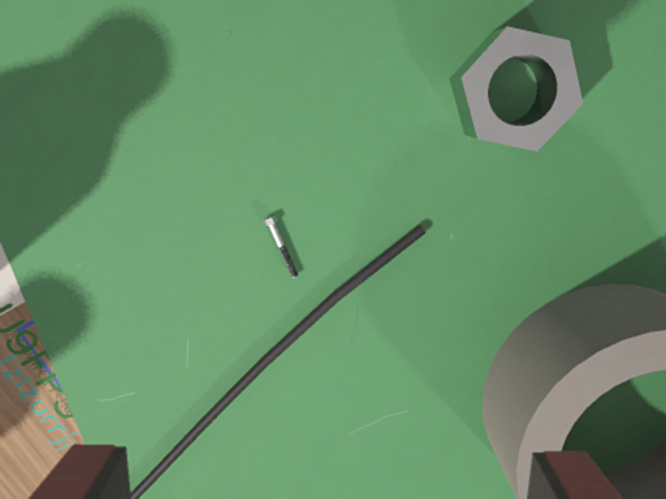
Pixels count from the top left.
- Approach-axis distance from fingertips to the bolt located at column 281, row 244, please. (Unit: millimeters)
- Estimated 140 millimeters.
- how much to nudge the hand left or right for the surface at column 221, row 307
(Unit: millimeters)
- My estimate is 46 millimeters to the left.
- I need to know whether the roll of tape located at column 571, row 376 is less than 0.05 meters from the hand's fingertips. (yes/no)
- no
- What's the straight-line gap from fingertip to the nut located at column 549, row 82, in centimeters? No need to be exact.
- Around 17 centimeters to the nut located at column 549, row 82.
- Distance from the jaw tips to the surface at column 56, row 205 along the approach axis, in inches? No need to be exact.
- Still 6 inches.
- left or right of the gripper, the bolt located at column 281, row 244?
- Confirmed: left.
